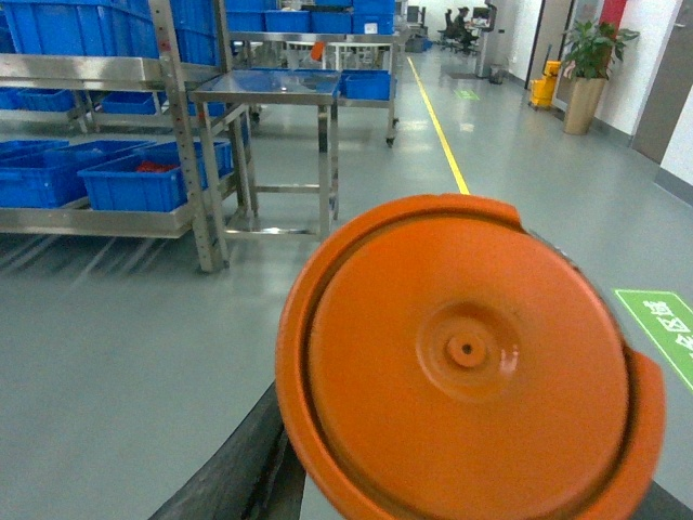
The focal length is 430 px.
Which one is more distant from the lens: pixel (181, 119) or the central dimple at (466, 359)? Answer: pixel (181, 119)
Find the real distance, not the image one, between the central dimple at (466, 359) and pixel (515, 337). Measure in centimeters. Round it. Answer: 1 centimeter
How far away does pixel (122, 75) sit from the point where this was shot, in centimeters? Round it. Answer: 140 centimeters
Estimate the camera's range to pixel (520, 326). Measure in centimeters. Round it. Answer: 7 centimeters
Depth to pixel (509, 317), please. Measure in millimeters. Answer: 73 millimeters
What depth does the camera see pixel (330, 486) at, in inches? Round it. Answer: 3 inches
